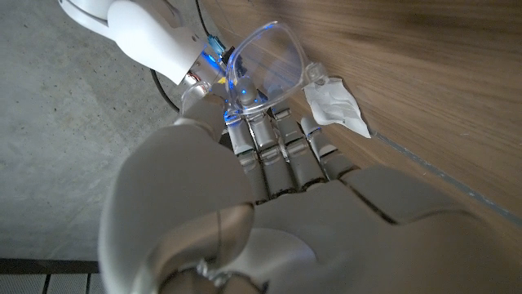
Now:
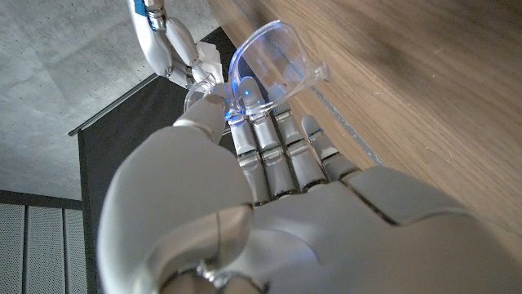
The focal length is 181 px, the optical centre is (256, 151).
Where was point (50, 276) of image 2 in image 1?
out of view
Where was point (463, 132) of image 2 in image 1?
out of view
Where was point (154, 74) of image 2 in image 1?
hidden
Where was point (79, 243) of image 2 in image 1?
out of view
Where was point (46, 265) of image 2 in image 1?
out of view
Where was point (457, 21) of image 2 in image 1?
out of view
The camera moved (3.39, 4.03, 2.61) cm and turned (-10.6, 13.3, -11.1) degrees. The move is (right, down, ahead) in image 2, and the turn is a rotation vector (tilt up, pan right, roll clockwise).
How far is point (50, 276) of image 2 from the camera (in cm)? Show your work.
Same point in image 1: out of view, so can't triangulate
Depth by eye ≈ 108.7 cm
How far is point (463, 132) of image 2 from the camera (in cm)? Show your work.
Same point in image 1: out of view, so can't triangulate
Depth by eye ≈ 17.0 cm
